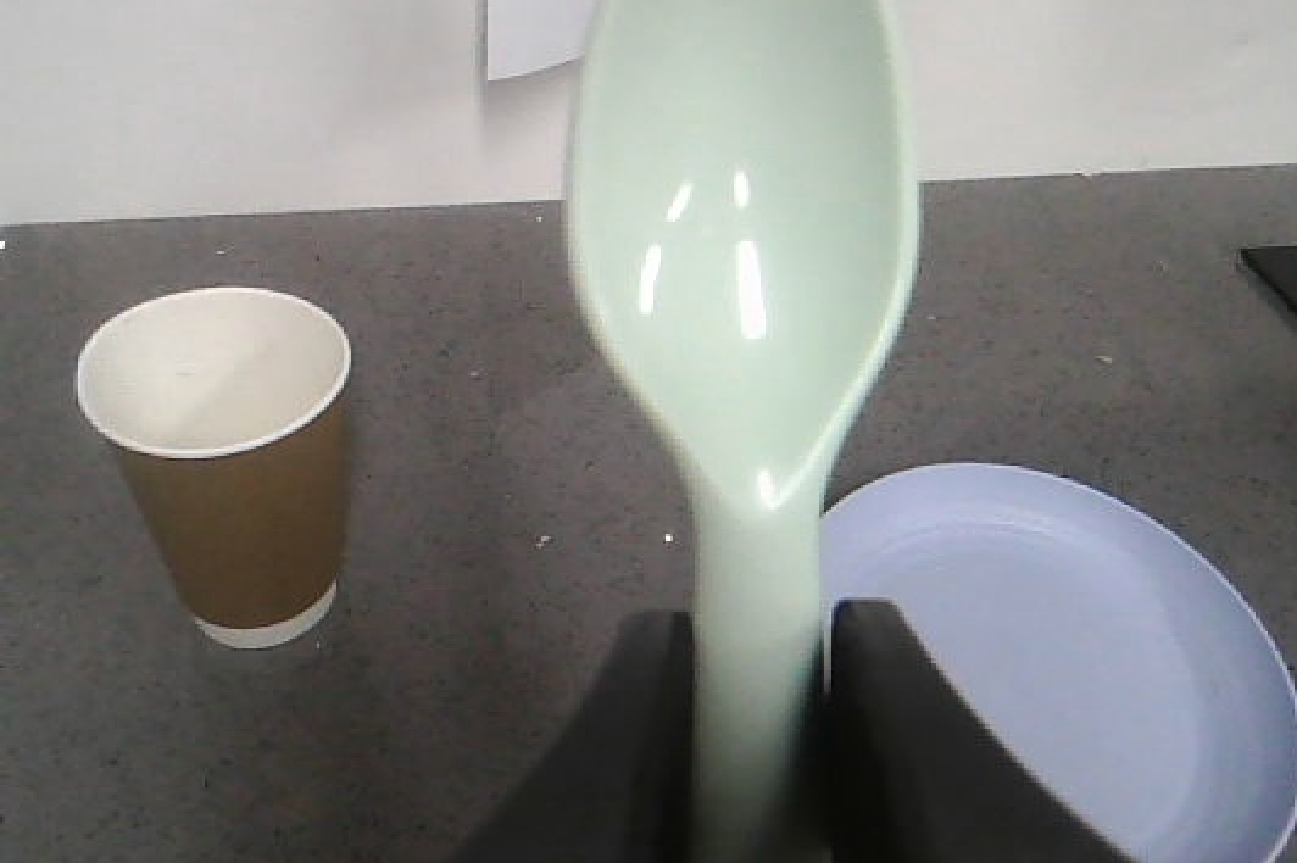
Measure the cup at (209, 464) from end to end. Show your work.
Physical size: about 13.8 cm
Opposite edges: (205, 631), (215, 288)
Size in the image = sqrt((215 - 205)^2 + (631 - 288)^2) = 343 px
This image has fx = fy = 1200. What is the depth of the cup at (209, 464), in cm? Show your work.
Distance from the camera = focal length * physical size / size in the image = 1200 * 13.8 / 343 = 48.3 cm
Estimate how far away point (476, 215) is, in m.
0.729
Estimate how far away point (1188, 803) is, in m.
0.493
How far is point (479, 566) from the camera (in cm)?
53.8
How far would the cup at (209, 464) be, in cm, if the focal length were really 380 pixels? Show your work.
Distance from the camera = focal length * physical size / size in the image = 380 * 13.8 / 343 = 15.3 cm
